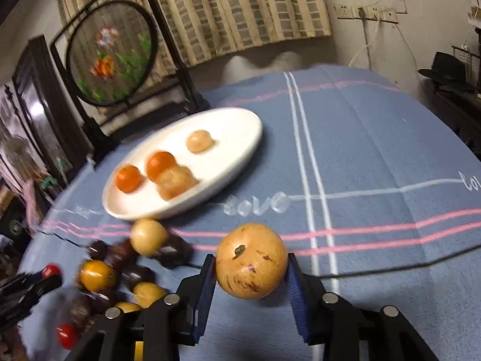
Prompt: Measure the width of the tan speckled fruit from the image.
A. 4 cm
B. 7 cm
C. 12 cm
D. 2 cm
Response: A. 4 cm

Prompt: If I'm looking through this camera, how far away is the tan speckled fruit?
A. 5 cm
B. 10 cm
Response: B. 10 cm

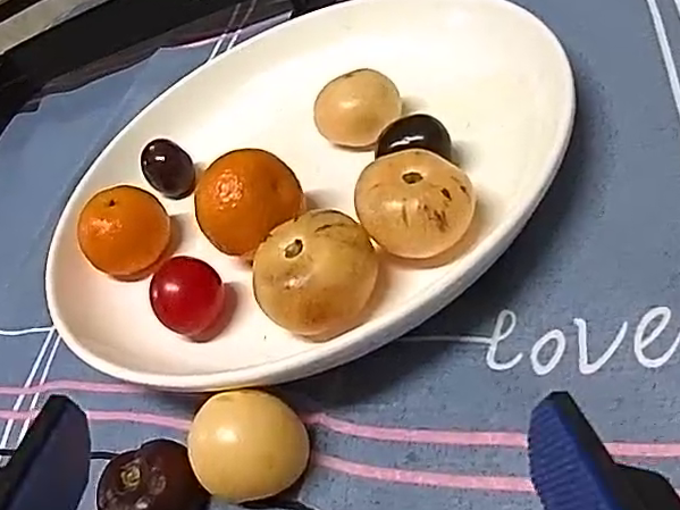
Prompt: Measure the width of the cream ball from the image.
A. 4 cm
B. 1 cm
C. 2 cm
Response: A. 4 cm

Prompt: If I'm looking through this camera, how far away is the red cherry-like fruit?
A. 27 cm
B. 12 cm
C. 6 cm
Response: A. 27 cm

